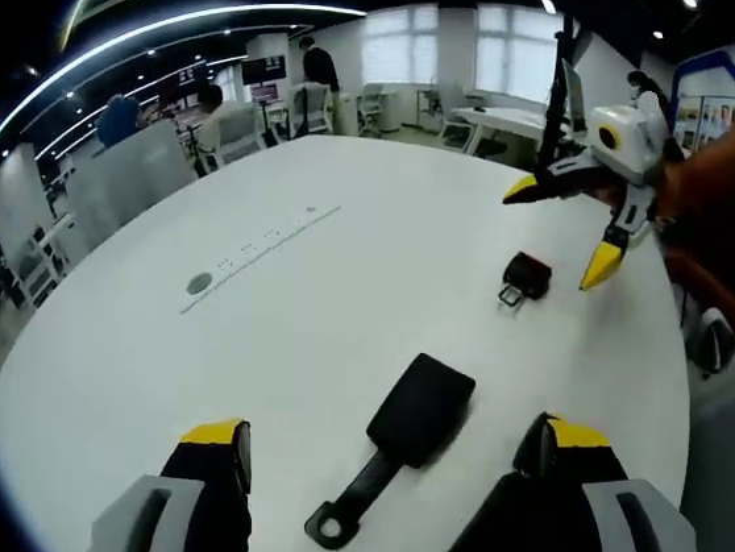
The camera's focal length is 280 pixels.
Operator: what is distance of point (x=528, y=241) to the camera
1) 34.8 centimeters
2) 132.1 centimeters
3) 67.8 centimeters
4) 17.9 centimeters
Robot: 1) 34.8 centimeters
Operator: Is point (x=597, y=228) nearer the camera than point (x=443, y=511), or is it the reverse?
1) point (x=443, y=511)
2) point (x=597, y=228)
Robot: 1) point (x=443, y=511)
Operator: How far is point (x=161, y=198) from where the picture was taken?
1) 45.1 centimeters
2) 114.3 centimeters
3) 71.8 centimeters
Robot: 3) 71.8 centimeters
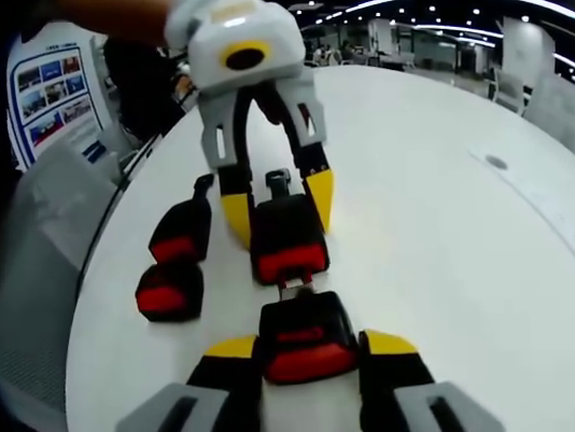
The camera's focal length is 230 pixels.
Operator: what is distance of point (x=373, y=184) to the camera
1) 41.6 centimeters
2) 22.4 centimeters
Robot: 2) 22.4 centimeters
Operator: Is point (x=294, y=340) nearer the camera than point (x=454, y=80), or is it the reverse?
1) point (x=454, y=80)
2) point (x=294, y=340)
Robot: 2) point (x=294, y=340)
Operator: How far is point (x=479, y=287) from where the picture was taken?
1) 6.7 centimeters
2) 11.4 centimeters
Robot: 2) 11.4 centimeters
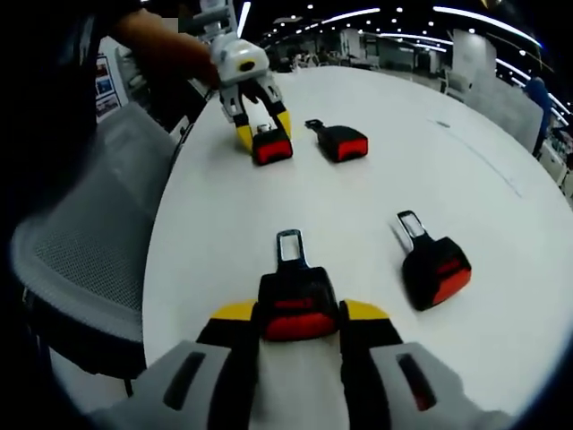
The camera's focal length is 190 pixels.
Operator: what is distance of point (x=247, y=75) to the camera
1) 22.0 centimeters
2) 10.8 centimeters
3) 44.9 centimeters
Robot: 1) 22.0 centimeters
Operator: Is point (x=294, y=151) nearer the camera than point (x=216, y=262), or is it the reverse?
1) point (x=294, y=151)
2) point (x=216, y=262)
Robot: 2) point (x=216, y=262)
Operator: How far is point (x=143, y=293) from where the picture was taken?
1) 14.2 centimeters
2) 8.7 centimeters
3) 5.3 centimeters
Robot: 1) 14.2 centimeters
